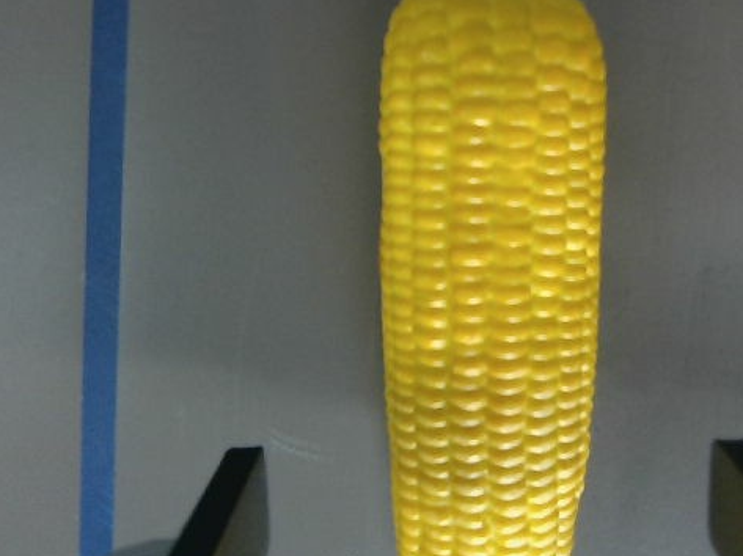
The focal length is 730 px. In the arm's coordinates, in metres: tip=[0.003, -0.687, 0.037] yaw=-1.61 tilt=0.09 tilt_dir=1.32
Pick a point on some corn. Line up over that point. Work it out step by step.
Corn: at (492, 123)
Spot straight below the gripper: (481, 461)
Error right in the image ~ 0.003 m
Error up in the image ~ 0.074 m
Image right, in the arm's axes = (cos(yaw), sin(yaw)) = (cos(-1.61), sin(-1.61)) = (-0.039, -0.999)
Image up, in the arm's axes = (-sin(yaw), cos(yaw)) = (0.999, -0.039)
Move = error right * image right + error up * image up = 0.003 * (-0.039, -0.999) + 0.074 * (0.999, -0.039) = (0.074, -0.006) m
Goal = tip + move = (0.003, -0.687) + (0.074, -0.006) = (0.077, -0.693) m
Distance to move = sqrt(0.074**2 + (-0.006)**2) = 0.074 m
Lined up to begin with (within 0.02 m)? 0.074 >= 0.02, so no
